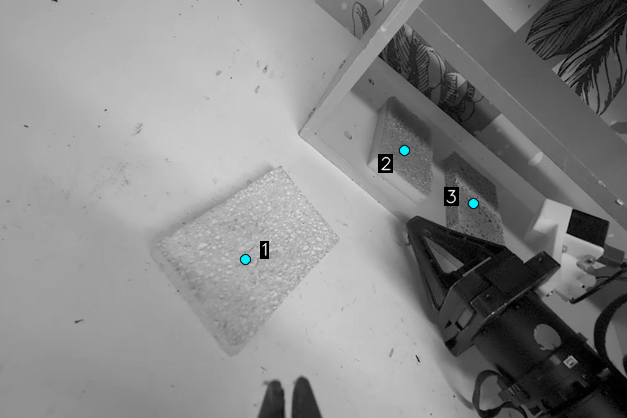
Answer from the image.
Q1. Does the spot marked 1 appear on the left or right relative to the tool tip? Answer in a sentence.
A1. To reach the spot marked 1, the hand has to go left.

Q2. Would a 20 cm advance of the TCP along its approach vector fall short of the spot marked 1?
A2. Nope.

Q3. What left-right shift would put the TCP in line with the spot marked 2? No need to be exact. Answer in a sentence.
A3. The lateral offset of the spot marked 2 from the gripper fingertips is 13 cm to the right.

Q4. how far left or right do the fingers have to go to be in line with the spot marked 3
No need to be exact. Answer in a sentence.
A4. To be in line with the spot marked 3, the fingertips should slide 22 cm to the right.

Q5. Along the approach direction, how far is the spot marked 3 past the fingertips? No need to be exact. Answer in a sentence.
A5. The approach-axis offset between the TCP and the spot marked 3 is 28 cm.

